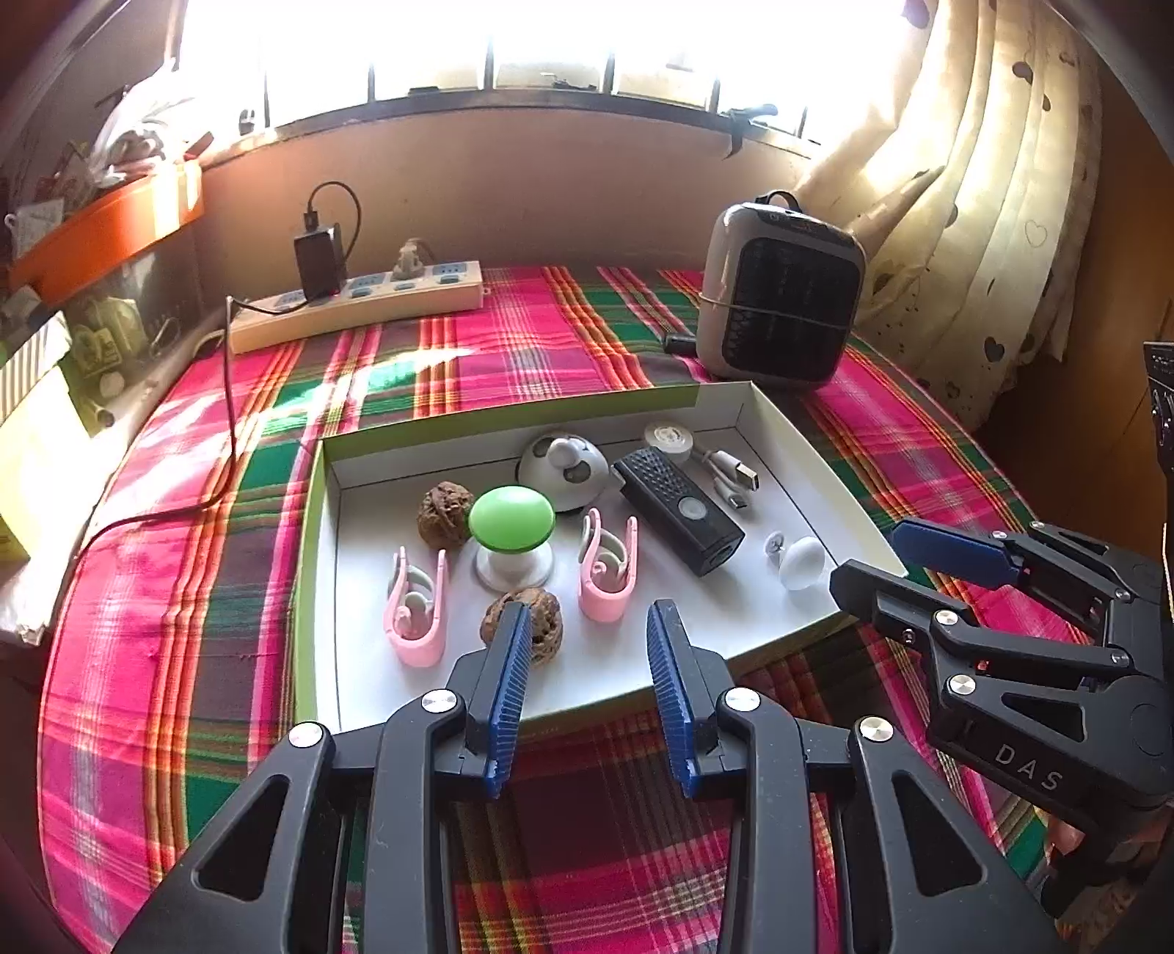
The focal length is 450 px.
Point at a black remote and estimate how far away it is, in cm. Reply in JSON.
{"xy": [676, 508], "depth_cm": 19.3}
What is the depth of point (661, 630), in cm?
10.6
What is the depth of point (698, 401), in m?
0.249
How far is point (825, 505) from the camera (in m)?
0.210
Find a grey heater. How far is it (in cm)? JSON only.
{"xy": [778, 307], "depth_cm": 26.6}
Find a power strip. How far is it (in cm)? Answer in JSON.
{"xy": [360, 305], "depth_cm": 33.4}
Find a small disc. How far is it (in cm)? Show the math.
Position in the image: (667, 439)
Edges: (651, 425), (690, 452)
Size in the image = √((690 - 651)² + (452 - 425)²) = 47 px
Real size ≈ 2.6 cm
Distance = focal length · real size / size in the image = 450 · 2.6 / 47 = 24.9 cm
